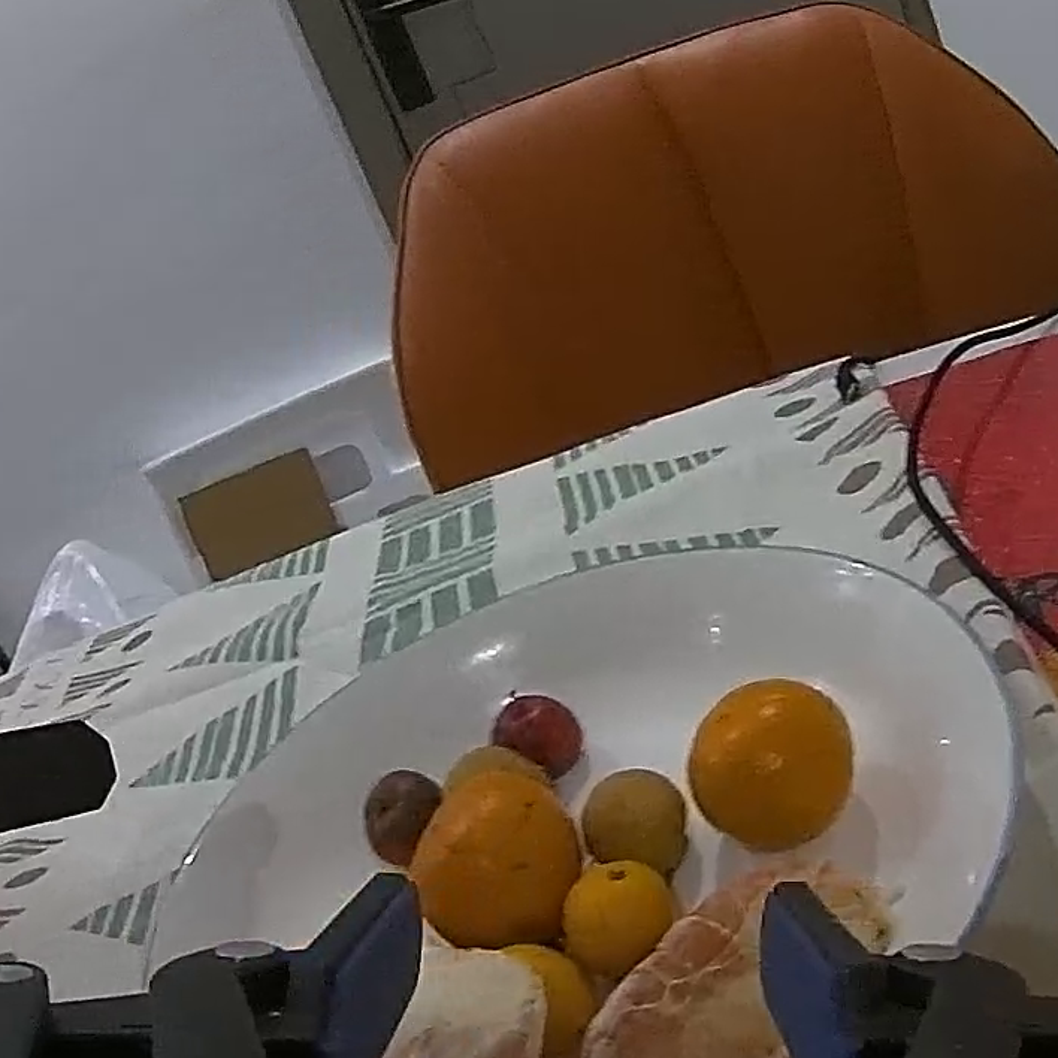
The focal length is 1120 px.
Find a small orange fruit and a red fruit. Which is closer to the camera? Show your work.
Small orange fruit: at (623, 904), depth ~ 22.3 cm
Red fruit: at (540, 729), depth ~ 29.5 cm
Depths: 22.3 < 29.5
Answer: small orange fruit
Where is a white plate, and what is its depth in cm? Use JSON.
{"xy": [640, 641], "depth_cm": 30.4}
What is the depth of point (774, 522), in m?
0.381
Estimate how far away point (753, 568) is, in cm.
29.3
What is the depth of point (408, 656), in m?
0.319
